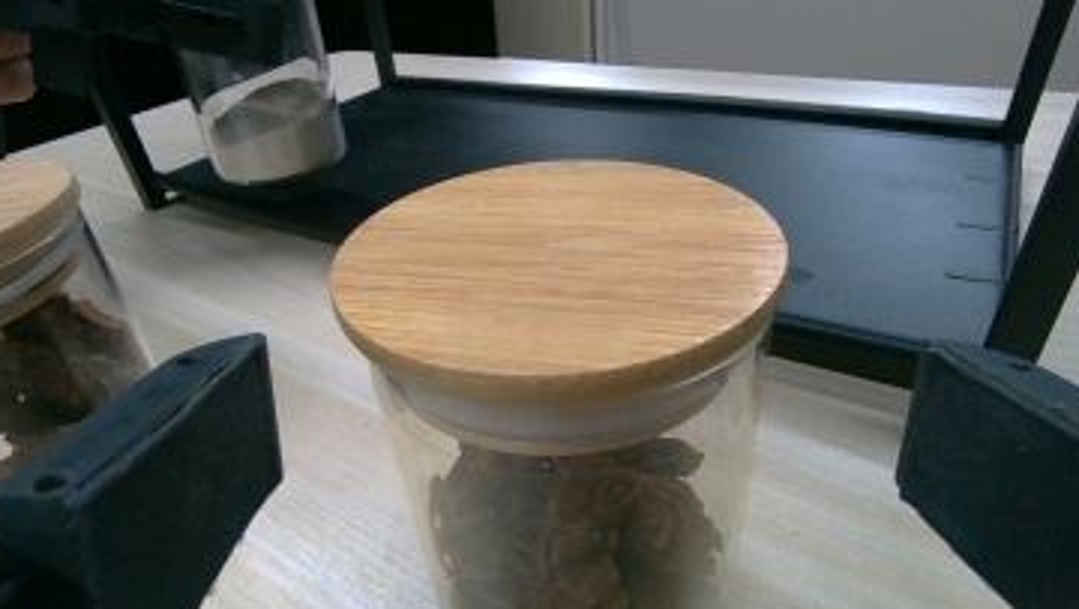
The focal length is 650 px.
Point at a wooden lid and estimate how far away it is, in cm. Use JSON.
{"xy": [558, 283], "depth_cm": 8.8}
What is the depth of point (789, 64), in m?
1.438
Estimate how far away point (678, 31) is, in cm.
154.2
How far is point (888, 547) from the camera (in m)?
0.144
